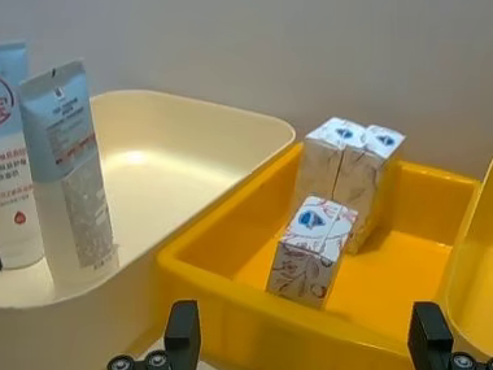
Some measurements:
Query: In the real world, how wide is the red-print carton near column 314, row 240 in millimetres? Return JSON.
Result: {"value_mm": 34}
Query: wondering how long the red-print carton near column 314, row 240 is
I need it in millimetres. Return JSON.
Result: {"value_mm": 68}
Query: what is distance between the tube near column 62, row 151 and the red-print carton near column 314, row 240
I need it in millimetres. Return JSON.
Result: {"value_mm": 169}
